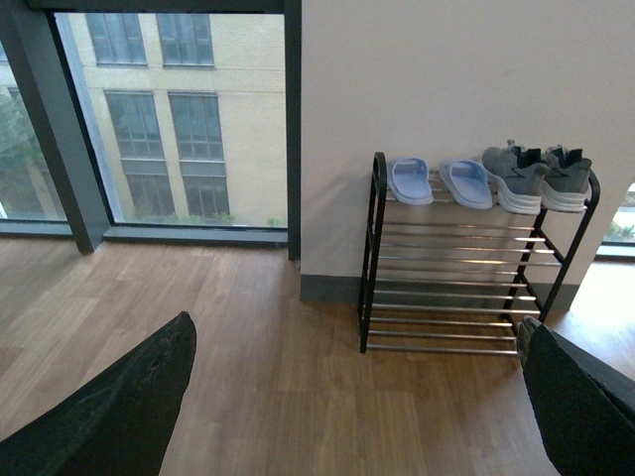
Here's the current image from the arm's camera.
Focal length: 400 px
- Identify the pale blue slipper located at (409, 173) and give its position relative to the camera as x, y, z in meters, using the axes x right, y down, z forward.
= 0.218, -0.165, 0.934
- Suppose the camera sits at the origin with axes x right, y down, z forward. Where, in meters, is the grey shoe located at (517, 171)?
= 0.429, -0.154, 0.842
